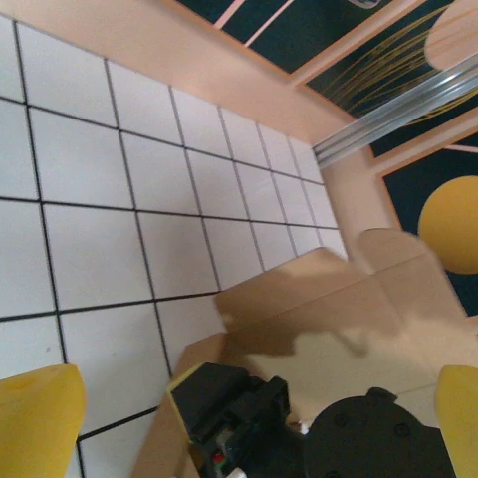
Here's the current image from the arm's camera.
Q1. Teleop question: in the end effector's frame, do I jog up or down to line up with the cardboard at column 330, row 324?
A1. Down

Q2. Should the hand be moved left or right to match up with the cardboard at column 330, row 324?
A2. Right

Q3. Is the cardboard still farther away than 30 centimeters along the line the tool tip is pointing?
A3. Nope

